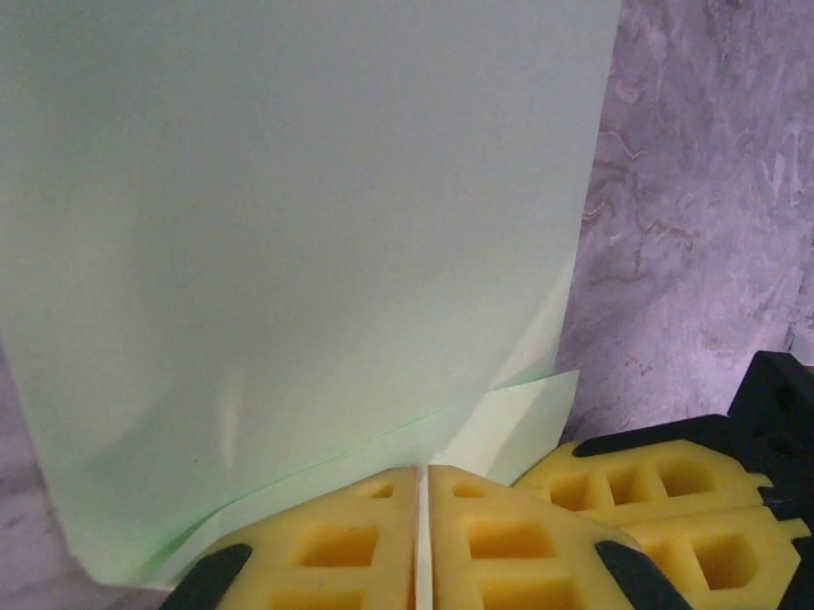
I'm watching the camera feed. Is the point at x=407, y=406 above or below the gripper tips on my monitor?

Above

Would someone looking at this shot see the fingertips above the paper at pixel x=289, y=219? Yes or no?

No

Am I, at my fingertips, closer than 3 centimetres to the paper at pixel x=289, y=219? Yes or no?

No

